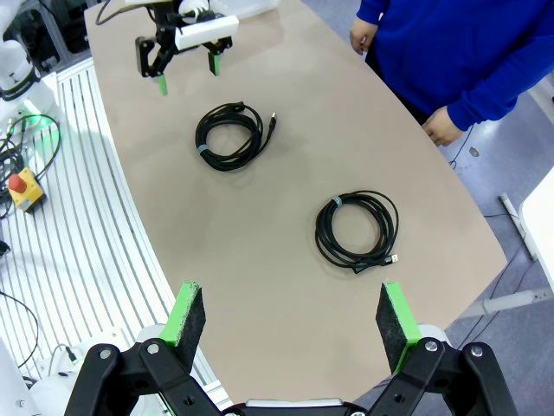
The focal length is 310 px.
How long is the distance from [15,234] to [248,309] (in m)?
0.632

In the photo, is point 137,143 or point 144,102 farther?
point 144,102

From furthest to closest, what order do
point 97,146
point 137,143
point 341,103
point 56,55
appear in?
point 56,55 → point 97,146 → point 341,103 → point 137,143

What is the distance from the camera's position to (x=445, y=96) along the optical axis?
686 millimetres

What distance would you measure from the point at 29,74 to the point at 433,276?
1061 millimetres

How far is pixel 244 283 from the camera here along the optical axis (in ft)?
1.550

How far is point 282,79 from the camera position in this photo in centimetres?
63.2

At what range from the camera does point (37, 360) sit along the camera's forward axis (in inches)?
19.16

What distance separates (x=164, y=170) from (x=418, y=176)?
487mm

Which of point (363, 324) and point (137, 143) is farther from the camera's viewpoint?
point (137, 143)

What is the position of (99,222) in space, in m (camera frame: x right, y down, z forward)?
(-0.401, 0.016, 0.625)

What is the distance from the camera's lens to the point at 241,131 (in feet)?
1.872

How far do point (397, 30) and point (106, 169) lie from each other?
819 millimetres

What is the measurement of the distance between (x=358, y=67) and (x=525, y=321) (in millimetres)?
1797

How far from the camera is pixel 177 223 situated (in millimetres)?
494

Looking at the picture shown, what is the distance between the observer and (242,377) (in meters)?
0.420

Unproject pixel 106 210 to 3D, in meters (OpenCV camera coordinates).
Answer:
(-0.389, -0.012, 0.637)

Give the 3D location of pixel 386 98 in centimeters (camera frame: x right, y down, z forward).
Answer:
(24.6, -26.6, 65.0)

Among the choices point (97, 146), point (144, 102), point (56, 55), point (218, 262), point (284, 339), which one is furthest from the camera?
point (56, 55)

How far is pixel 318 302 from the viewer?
1.556 ft

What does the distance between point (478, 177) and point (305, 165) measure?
1704mm

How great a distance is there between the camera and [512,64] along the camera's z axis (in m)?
0.473

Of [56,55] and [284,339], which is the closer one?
[284,339]
